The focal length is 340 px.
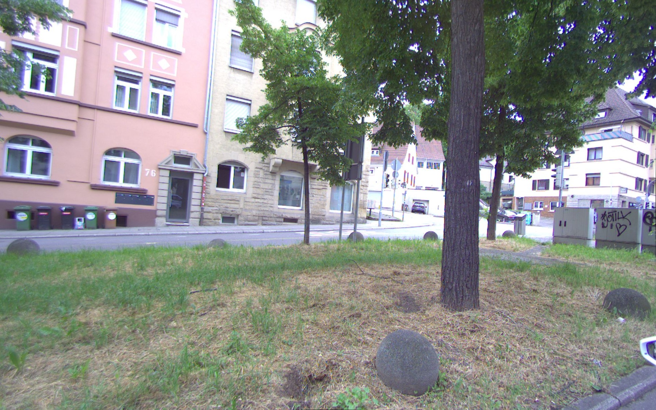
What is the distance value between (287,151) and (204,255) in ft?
40.4

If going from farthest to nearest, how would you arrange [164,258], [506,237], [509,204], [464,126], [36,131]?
[509,204] → [36,131] → [506,237] → [164,258] → [464,126]

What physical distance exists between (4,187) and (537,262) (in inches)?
726

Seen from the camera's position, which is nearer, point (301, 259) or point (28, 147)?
point (301, 259)

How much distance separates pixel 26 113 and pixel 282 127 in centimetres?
1175

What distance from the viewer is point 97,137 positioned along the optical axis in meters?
14.6

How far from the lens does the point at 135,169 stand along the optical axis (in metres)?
15.8

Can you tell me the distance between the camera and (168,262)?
5.73m

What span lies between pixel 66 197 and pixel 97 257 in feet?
34.8

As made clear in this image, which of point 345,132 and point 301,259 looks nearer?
point 301,259

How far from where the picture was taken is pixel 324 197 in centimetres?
2024

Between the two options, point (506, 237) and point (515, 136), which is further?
point (506, 237)

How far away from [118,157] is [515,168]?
52.6 ft

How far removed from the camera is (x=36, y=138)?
14.1 meters

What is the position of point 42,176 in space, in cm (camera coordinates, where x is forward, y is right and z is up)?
(1391, -1190, 125)

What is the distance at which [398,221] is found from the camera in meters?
22.1

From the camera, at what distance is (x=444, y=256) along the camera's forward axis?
13.1ft

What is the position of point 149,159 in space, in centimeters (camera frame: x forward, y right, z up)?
(1558, -839, 215)

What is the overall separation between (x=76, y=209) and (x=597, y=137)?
51.1m

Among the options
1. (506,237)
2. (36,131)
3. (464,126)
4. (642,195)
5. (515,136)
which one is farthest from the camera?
(642,195)

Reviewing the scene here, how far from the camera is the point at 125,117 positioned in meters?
15.1

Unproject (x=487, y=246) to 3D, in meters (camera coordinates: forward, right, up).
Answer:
(10.33, 4.82, -1.15)

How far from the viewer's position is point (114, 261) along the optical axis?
5674 millimetres
